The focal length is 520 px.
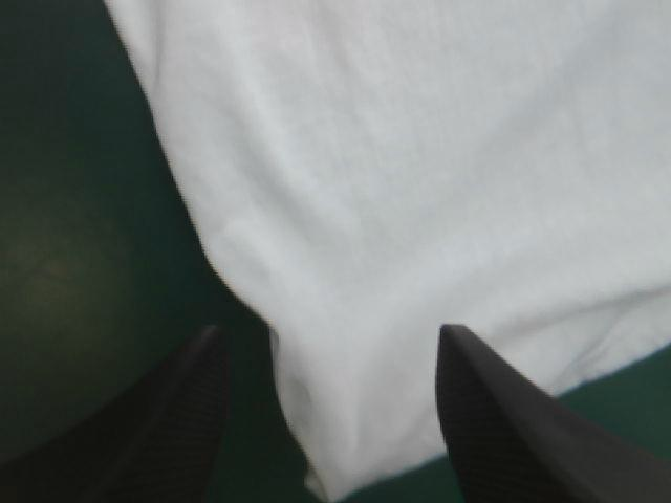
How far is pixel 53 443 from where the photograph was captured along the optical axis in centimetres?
7.2

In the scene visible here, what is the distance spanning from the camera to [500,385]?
0.089 meters

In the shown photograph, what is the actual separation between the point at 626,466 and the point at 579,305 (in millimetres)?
131

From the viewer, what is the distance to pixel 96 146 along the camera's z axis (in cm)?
15.9

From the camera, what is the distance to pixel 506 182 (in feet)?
0.594

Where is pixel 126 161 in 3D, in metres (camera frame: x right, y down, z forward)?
(-0.063, -0.020, 0.162)

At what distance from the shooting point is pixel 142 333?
17.2 centimetres

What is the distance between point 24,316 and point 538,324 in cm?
17.4

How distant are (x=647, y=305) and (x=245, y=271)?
15.2 centimetres

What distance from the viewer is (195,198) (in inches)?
6.20

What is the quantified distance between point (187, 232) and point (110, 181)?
0.027 m

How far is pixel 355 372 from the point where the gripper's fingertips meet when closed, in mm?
59

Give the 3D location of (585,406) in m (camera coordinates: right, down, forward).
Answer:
(0.100, 0.071, 0.206)

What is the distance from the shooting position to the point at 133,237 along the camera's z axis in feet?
0.540

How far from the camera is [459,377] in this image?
0.102m

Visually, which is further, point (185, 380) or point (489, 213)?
point (489, 213)

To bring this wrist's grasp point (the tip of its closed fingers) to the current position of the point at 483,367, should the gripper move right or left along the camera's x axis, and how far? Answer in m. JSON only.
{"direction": "right", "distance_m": 0.026}

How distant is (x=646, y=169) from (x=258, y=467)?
17.6 centimetres

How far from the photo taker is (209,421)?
0.104 metres

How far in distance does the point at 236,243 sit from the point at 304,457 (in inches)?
3.43

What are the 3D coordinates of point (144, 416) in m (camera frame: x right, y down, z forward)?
(-0.028, 0.029, 0.079)

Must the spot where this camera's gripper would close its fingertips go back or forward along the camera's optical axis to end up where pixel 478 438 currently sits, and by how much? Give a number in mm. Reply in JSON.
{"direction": "back", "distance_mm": 27}

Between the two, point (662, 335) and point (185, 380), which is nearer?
point (185, 380)

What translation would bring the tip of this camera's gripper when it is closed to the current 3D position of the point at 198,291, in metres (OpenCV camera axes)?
(-0.046, -0.009, 0.053)

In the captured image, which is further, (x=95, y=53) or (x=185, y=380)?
(x=95, y=53)
